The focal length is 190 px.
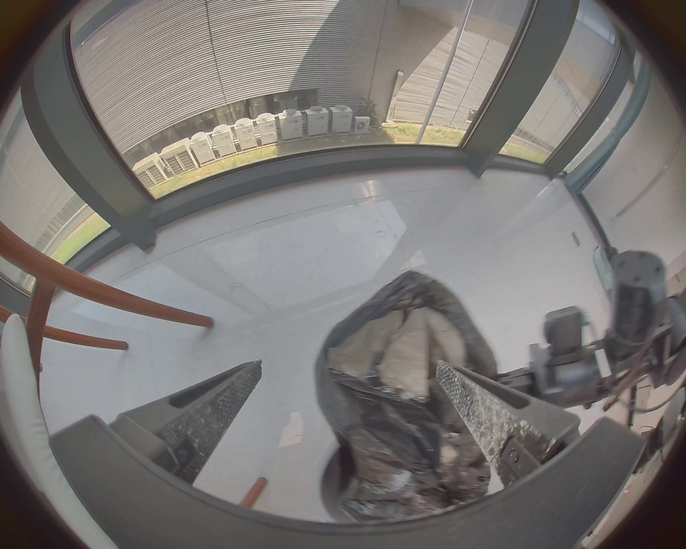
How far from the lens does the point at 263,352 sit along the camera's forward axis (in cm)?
41.1

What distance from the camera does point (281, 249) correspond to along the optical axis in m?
0.499

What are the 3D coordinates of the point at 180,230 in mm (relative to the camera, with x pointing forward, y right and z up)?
(499, -558, 155)

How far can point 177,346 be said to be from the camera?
373 millimetres

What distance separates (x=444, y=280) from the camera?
20.48 inches

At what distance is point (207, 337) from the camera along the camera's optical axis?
399 mm

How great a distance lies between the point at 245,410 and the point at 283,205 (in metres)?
0.576

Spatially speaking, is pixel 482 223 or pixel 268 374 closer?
pixel 268 374

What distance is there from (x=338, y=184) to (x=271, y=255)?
1.070 ft

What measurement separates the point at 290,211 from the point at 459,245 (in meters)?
0.566

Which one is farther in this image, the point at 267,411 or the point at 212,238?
the point at 212,238

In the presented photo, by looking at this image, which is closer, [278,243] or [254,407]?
[254,407]

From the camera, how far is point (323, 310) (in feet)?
1.522

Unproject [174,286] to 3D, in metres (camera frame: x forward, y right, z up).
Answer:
(0.431, -0.497, -0.034)

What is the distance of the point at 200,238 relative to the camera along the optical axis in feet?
1.630

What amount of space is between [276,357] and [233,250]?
32.5 centimetres

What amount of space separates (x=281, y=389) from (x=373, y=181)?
692 millimetres

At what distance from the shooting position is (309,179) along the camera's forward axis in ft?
1.932

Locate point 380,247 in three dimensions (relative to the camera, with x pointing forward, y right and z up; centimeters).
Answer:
(52.7, 10.8, 8.1)

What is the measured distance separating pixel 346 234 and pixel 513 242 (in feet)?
2.473

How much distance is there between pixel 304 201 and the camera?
1.819ft
